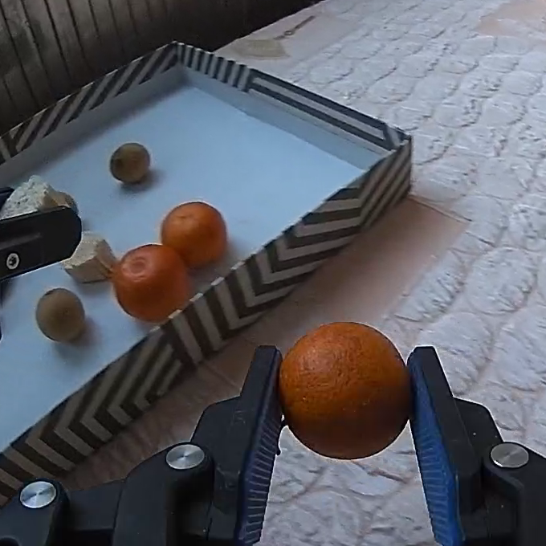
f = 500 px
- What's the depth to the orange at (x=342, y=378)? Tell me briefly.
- The orange at (x=342, y=378) is at a depth of 10 centimetres.
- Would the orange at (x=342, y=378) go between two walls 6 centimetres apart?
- yes
